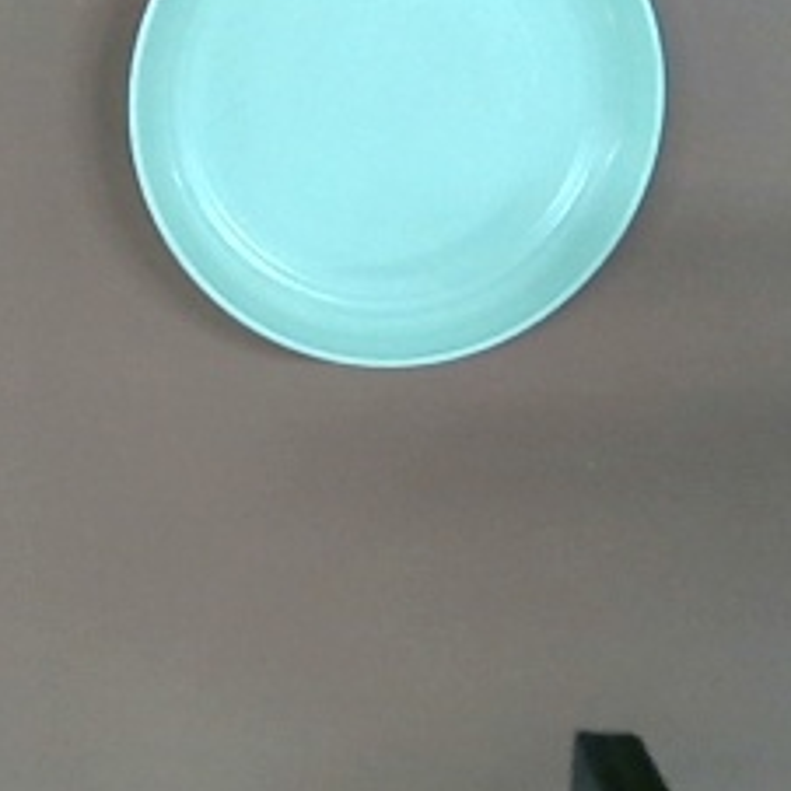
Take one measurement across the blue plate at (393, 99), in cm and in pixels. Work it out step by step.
Actual size ≈ 19.8 cm
Edge pixels: (131, 98), (663, 98)
Size in the image = 663 − 131 = 532 px
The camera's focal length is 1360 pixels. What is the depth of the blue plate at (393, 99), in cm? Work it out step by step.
Depth = focal length × actual size / size in the image = 1360 × 19.8 / 532 = 50.6 cm
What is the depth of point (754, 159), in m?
0.538
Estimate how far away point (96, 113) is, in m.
0.516
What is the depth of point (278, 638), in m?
0.576
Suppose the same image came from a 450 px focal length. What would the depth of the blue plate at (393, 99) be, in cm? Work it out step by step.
Depth = focal length × actual size / size in the image = 450 × 19.8 / 532 = 16.7 cm
